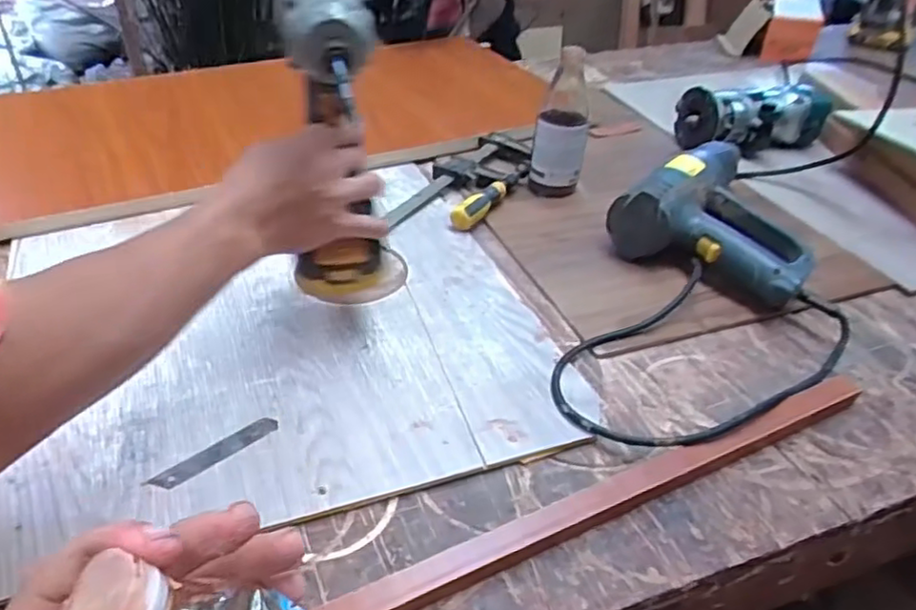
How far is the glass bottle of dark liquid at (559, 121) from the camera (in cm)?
81.1
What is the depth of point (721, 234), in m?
0.713
